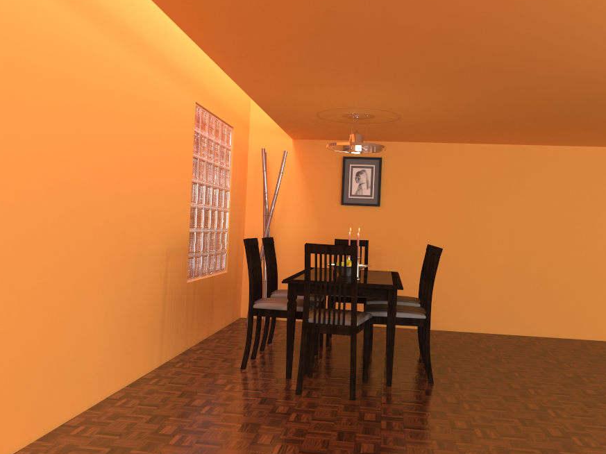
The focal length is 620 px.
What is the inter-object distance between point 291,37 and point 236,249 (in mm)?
3121

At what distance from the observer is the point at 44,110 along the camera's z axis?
2376 millimetres

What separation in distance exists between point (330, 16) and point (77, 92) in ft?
3.70

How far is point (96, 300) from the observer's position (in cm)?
290

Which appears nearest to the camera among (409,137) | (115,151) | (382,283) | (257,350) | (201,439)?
(201,439)

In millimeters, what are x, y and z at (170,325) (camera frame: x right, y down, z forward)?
(-843, 628, 3932)

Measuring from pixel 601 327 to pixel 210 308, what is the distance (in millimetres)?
3417

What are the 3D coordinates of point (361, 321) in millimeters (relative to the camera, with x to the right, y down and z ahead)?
(315, 512, 3341)

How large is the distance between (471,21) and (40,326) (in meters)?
2.07

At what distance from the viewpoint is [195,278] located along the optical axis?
14.6 feet

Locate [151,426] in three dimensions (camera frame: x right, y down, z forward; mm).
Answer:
(-650, 857, 2666)

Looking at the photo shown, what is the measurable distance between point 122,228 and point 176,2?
1.27 meters

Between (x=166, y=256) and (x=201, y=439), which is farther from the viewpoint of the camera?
(x=166, y=256)

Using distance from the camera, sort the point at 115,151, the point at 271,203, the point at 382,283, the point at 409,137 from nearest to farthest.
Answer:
the point at 115,151 → the point at 382,283 → the point at 409,137 → the point at 271,203

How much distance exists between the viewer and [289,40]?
273cm

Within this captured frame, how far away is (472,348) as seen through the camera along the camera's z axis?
483 cm

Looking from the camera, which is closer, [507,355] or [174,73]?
[174,73]

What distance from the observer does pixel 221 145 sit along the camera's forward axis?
4952 millimetres

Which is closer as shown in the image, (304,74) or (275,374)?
(304,74)

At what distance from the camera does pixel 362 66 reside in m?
3.12

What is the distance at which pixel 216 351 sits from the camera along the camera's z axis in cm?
428

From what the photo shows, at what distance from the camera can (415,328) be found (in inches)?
223

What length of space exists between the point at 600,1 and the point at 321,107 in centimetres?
228
